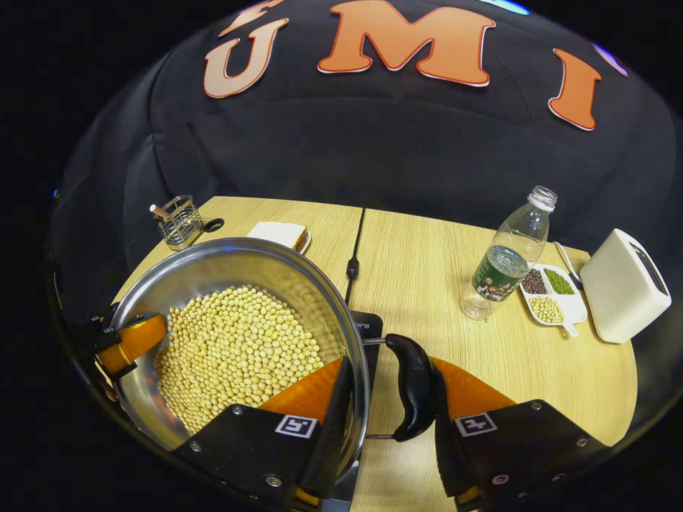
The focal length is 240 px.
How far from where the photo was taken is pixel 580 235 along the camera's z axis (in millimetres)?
388

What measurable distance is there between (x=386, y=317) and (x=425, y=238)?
8.47 inches

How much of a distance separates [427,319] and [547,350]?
7.79 inches

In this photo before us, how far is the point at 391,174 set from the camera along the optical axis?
0.473 metres

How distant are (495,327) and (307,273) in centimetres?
26.4

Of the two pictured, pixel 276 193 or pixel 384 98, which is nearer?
pixel 384 98

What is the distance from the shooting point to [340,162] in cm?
48.5

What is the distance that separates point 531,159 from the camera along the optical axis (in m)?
0.329

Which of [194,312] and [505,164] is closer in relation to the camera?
[194,312]

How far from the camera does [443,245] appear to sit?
40.0cm

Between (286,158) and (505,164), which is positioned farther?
(286,158)

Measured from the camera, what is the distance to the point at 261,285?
21.6 cm

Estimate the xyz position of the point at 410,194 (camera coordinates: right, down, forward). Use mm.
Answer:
(155, -163, 495)

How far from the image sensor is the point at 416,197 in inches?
19.62

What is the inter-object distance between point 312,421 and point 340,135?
0.520 meters

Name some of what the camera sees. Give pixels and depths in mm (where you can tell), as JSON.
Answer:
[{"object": "cable", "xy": [353, 261]}, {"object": "cooktop", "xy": [368, 329], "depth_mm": 224}]

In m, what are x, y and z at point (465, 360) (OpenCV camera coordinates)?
(0.141, 0.143, 0.216)

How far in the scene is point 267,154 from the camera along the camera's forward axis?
0.517m
